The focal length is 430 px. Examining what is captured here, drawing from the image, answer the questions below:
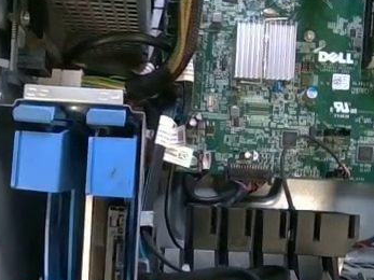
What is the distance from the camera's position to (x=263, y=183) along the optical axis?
1.085 ft

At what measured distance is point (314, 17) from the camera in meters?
0.35

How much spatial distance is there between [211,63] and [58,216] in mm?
178

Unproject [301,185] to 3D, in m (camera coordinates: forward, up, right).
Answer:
(0.343, -0.037, 0.089)

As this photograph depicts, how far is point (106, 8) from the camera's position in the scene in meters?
0.23

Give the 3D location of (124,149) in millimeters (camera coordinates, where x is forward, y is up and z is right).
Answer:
(188, -4, -28)

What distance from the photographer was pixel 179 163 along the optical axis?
27.1cm

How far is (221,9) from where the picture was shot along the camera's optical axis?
0.34m

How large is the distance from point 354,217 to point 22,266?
0.20 meters

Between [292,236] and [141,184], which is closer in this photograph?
[141,184]

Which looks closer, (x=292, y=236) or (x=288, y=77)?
(x=292, y=236)

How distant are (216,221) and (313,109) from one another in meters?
0.14

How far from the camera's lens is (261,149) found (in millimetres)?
335

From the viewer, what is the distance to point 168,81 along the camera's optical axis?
0.26 meters

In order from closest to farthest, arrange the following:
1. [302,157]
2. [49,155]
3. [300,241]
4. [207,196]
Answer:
[49,155]
[300,241]
[207,196]
[302,157]

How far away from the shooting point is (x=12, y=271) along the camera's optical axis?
0.708ft

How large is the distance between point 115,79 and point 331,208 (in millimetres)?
202
